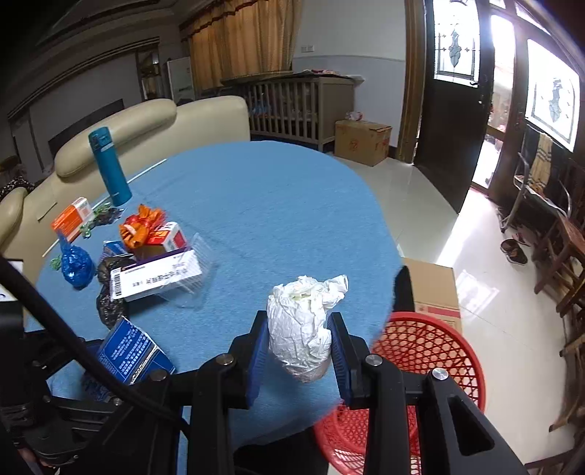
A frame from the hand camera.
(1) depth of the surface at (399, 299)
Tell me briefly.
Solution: Estimated at 17.1 in.
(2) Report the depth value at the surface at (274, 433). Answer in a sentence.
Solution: That's 6.8 in.
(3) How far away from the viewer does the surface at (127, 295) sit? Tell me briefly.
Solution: About 7.9 in.
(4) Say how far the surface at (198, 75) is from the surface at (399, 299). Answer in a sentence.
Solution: It comes to 187.8 in.
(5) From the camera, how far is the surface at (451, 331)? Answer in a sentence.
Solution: It's about 9.9 in away.
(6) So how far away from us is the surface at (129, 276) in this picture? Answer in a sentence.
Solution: I'd estimate 8.4 in.
